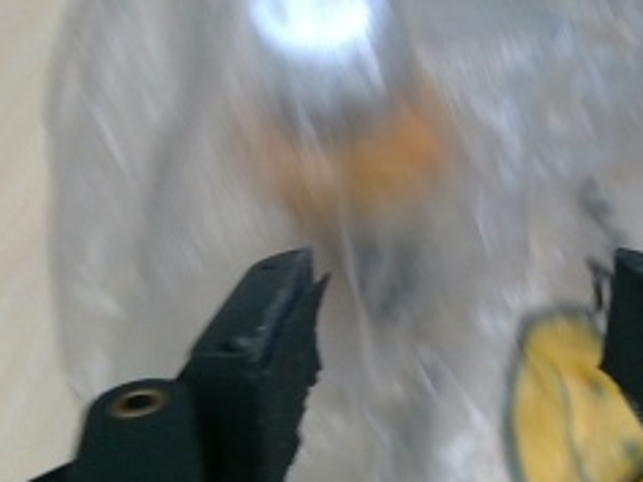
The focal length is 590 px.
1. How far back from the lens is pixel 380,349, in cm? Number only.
25.3
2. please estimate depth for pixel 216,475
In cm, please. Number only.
7.4
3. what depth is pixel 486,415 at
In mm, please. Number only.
237
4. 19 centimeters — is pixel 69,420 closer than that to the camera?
nope
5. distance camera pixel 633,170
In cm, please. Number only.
26.8
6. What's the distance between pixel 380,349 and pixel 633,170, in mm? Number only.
150
